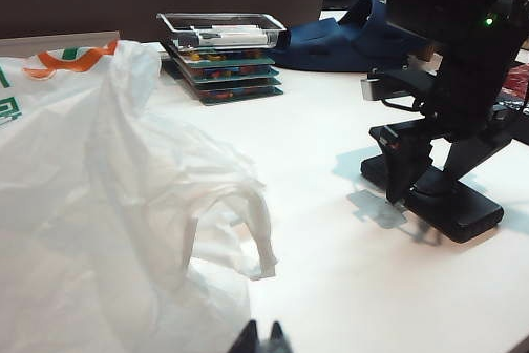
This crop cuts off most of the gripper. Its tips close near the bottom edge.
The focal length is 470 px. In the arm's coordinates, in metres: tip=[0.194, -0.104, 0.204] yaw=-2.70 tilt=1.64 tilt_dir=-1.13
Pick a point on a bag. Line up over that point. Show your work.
Bag: at (96, 196)
Spot straight below the gripper: below the image
Offset right in the image ≈ -0.101 m
Offset up in the image ≈ 0.145 m
Image right, in the arm's axes = (cos(yaw), sin(yaw)) = (cos(-2.70), sin(-2.70)) = (-0.904, -0.427)
Image up, in the arm's axes = (-sin(yaw), cos(yaw)) = (0.427, -0.904)
Move = offset right × image right + offset up × image up = -0.101 × (-0.904, -0.427) + 0.145 × (0.427, -0.904) = (0.153, -0.088) m
Goal = tip + move = (0.194, -0.104) + (0.153, -0.088) = (0.347, -0.192) m
Distance to move = √(0.153² + (-0.088)²) = 0.177 m
Lined up to begin with (within 0.02 m)? 0.177 ≥ 0.02, so no
